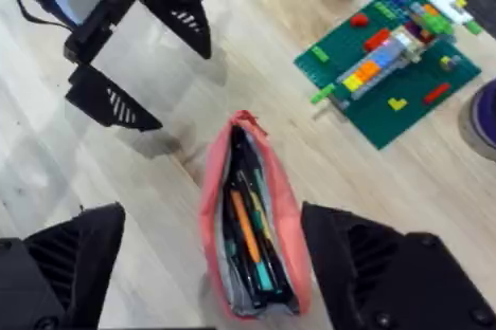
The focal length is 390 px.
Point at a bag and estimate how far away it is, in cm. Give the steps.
Position in the image: (249, 211)
Endpoints: (229, 120), (268, 311)
Apparent span = sqrt((268 - 229)^2 + (311 - 120)^2) = 195 px
Actual span: about 20.7 cm
Depth = focal length * actual span / apparent span = 390 * 20.7 / 195 = 41.4 cm
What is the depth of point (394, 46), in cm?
42.3
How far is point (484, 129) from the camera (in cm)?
42.0
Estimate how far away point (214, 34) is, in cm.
54.0
